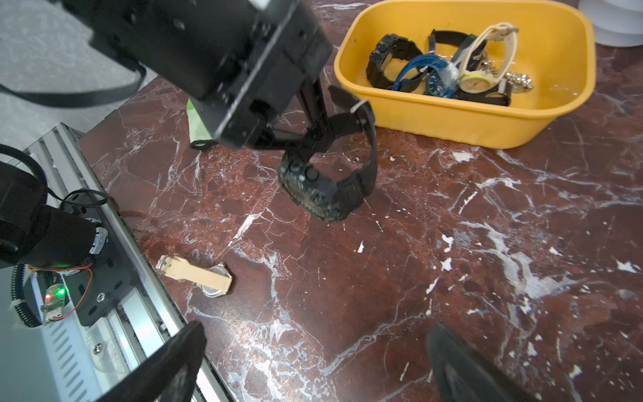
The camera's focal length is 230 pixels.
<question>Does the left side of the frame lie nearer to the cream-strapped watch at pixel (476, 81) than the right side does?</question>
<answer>no</answer>
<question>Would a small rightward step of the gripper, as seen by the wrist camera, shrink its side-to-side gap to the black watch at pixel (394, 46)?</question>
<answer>yes</answer>
